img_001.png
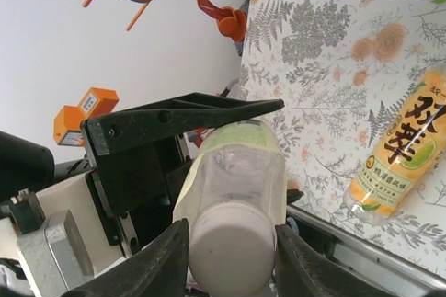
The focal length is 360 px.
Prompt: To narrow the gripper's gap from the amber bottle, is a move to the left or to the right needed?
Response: Right

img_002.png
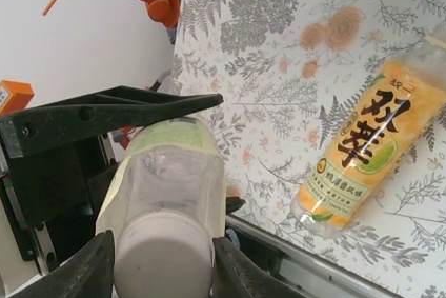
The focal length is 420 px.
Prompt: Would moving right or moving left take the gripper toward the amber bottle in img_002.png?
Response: Right

